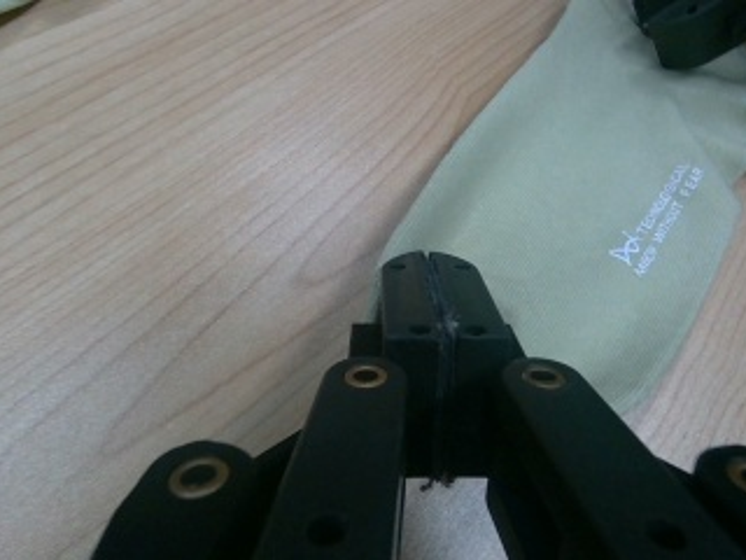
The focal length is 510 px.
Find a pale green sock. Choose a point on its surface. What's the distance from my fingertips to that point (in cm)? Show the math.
Where the fingertips would meet: at (420, 314), depth ≈ 11.4 cm
Pale green sock: at (579, 197), depth ≈ 13.9 cm
Forward = object depth - fingertip depth = 13.9 - 11.4 = 2.5 cm
Right of the fingertips ≈ 4.6 cm
Down from the fingertips ≈ -3.0 cm
Straight-line distance = √(forward² + right² + down²) = √(2.5² + 4.6² + (-3.0)²) = 6.0 cm
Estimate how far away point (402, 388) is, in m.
0.067
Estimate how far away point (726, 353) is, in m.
0.126
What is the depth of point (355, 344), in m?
0.085
